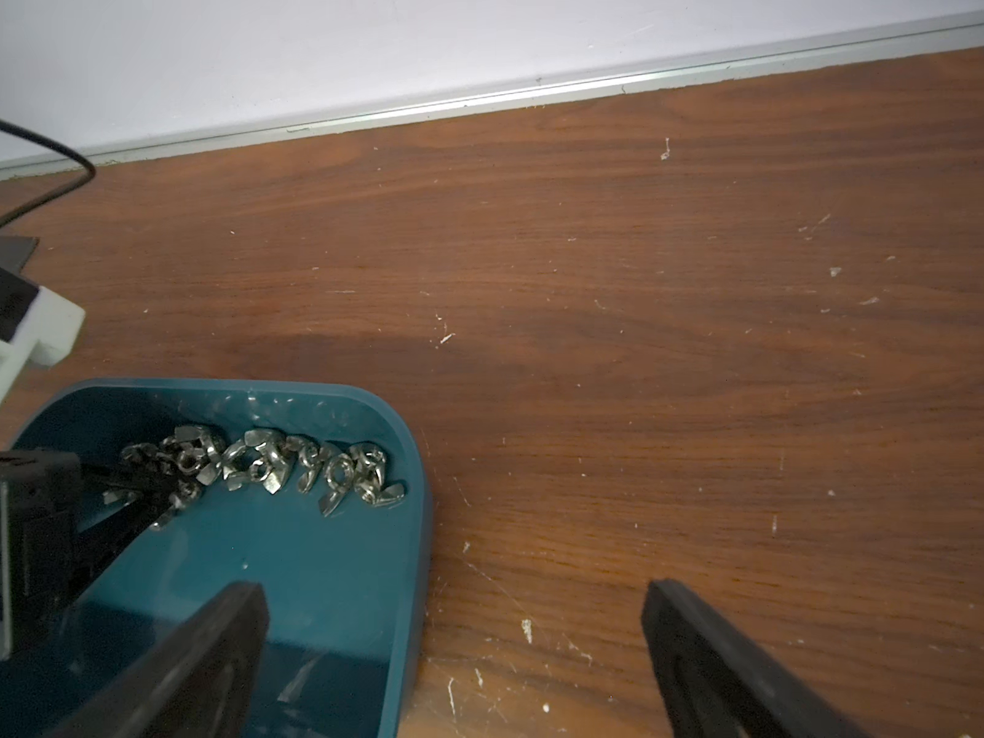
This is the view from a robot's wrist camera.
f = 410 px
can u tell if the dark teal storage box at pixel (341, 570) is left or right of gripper Left
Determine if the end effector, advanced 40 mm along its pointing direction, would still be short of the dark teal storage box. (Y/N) Y
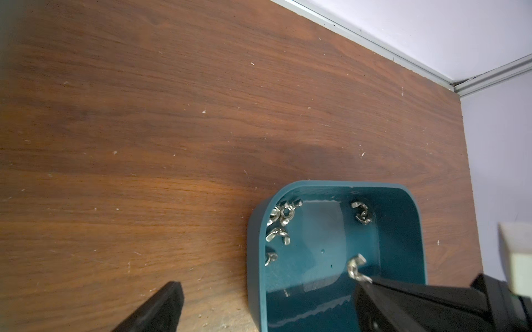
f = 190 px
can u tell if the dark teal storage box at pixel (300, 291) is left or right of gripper Right
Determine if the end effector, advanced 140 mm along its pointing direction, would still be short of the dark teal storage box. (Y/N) N
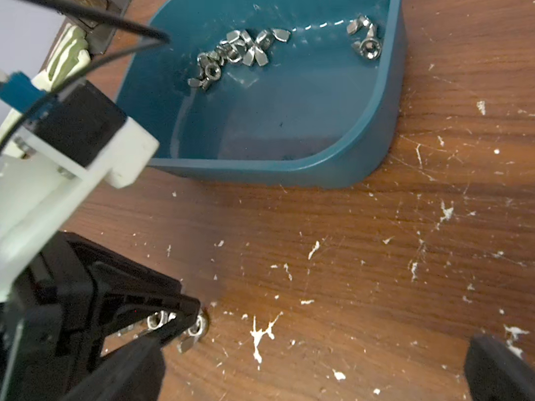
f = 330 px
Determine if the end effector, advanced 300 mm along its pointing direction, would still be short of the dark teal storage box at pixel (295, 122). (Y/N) N
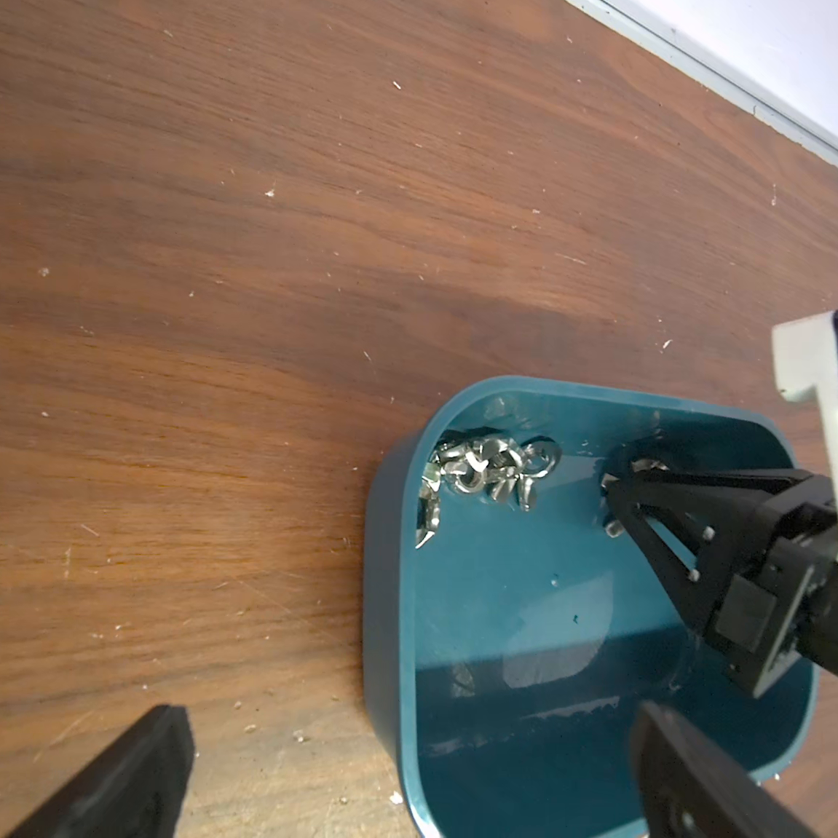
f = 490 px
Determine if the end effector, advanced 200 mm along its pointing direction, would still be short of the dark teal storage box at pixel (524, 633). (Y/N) N
